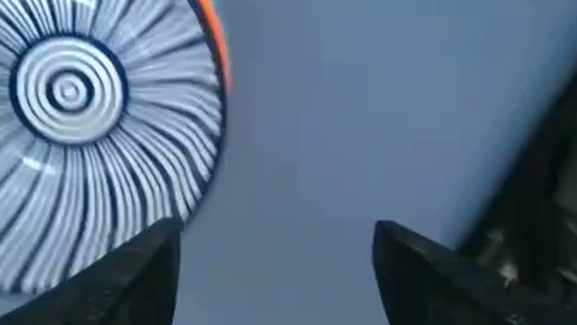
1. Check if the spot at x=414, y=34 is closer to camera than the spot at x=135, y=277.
nope
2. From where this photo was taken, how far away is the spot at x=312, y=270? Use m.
about 0.261 m
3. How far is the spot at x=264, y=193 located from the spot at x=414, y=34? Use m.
about 0.114 m
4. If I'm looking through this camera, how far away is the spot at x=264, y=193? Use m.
about 0.252 m
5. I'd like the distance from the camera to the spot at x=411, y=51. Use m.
about 0.249 m
